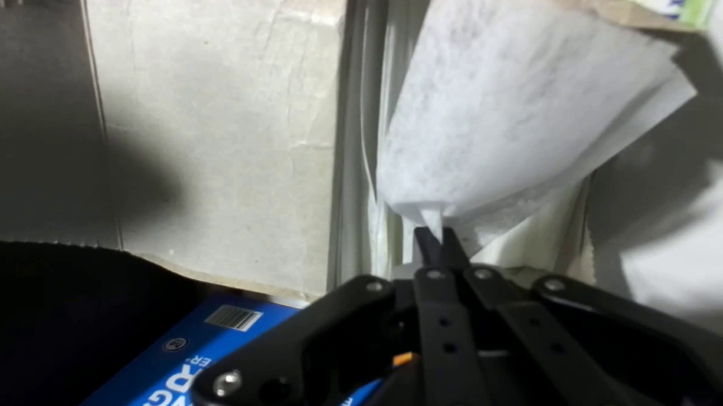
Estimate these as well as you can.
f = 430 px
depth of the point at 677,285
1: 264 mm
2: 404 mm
1
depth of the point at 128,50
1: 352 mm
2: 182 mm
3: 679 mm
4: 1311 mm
2
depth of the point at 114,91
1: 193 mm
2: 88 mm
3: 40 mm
1
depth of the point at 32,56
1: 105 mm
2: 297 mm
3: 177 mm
3
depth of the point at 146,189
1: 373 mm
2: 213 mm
2
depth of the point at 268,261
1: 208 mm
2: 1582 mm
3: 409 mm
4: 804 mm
1
